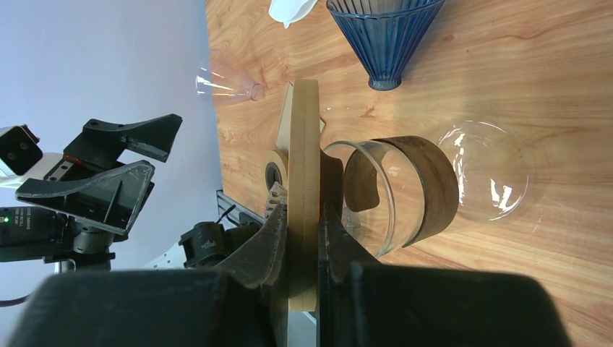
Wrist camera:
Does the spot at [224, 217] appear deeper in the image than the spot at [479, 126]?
Yes.
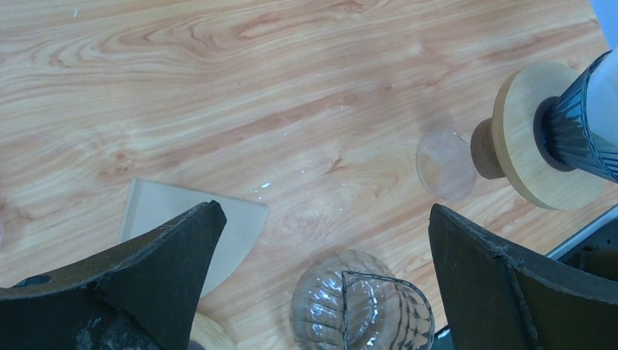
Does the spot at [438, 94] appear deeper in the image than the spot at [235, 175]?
Yes.
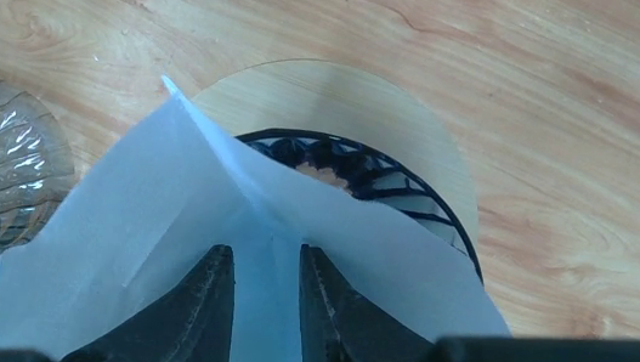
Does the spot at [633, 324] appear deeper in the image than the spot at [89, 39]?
Yes.
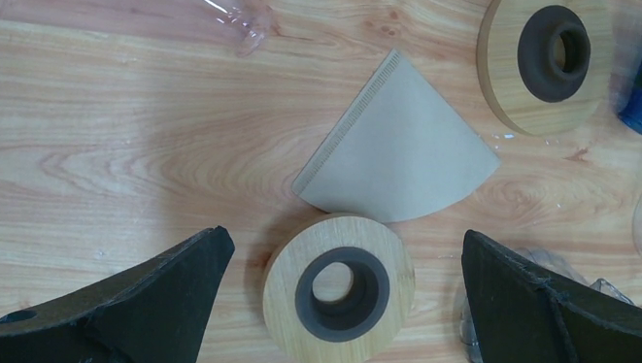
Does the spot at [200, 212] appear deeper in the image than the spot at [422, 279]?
No.
